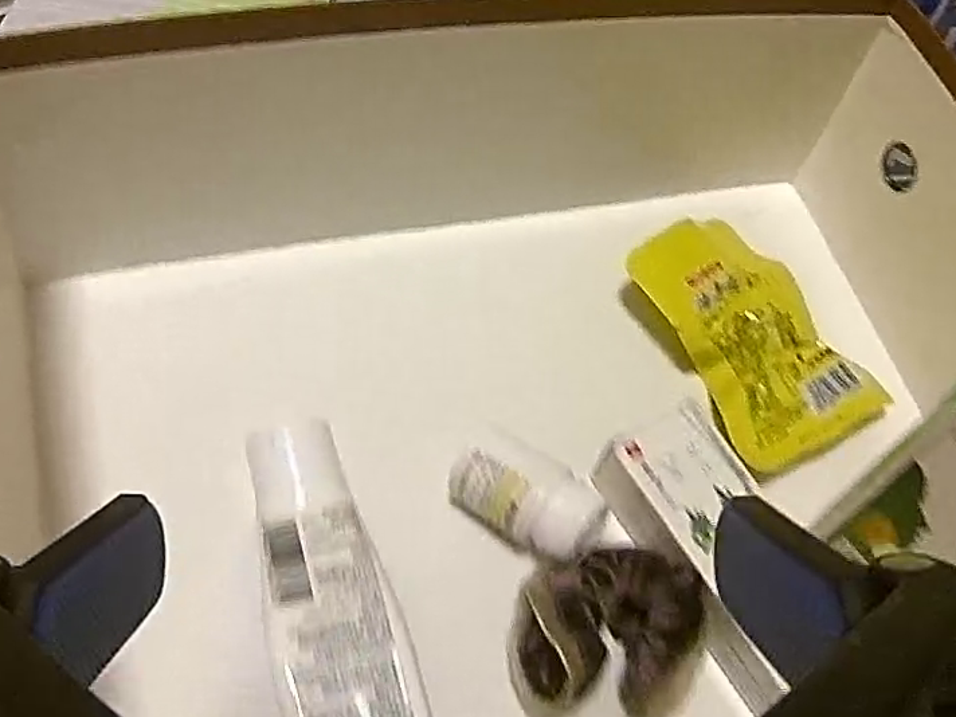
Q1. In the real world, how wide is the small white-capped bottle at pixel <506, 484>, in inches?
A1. 1.2 inches

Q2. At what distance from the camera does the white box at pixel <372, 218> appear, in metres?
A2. 0.378 metres

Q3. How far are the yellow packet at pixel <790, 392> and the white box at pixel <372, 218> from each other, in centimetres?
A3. 17.3 centimetres

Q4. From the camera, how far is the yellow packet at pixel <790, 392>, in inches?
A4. 14.3 inches

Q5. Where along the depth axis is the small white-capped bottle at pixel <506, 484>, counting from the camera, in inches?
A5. 12.1 inches

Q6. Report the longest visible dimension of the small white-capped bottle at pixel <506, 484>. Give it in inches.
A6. 2.0 inches

